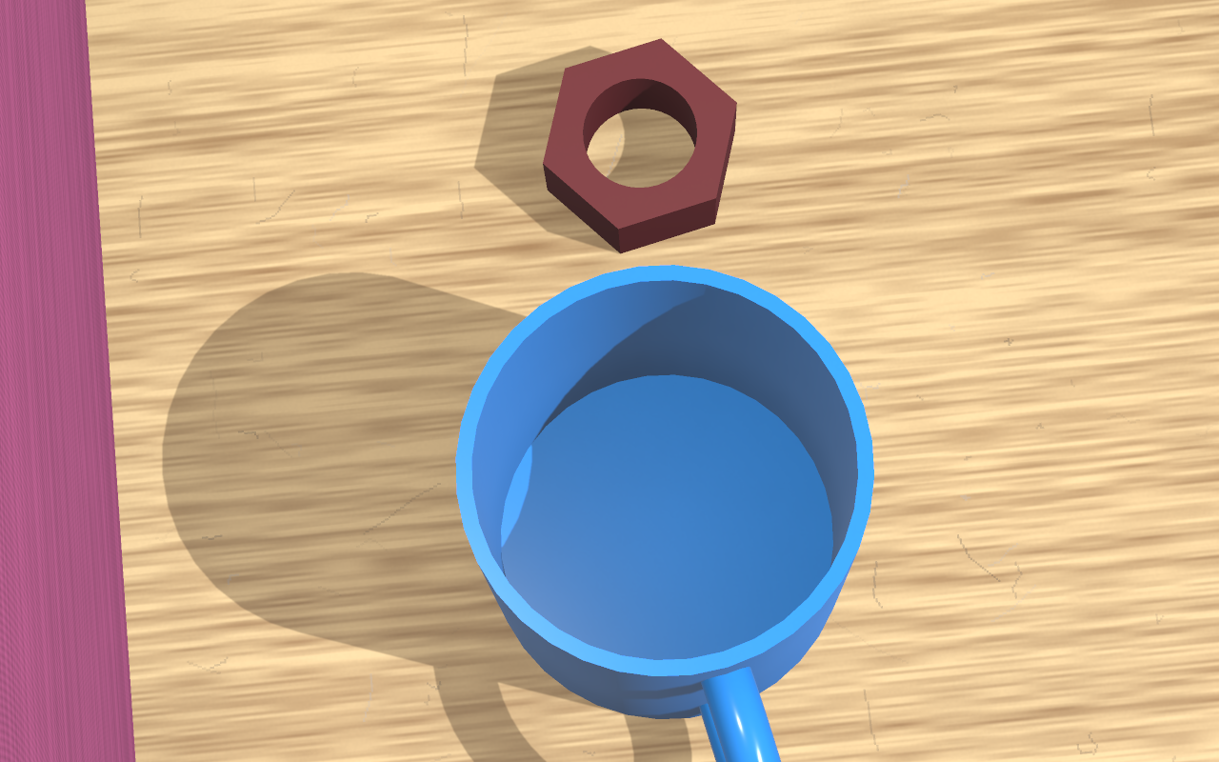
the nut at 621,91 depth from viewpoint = 22.6 inches.
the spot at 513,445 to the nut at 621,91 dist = 3.4 inches.
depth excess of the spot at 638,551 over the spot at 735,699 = 3.1 inches.
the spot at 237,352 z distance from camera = 22.8 inches.
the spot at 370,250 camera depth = 22.9 inches.
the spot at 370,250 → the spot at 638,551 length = 3.6 inches.
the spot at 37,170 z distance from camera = 20.7 inches.
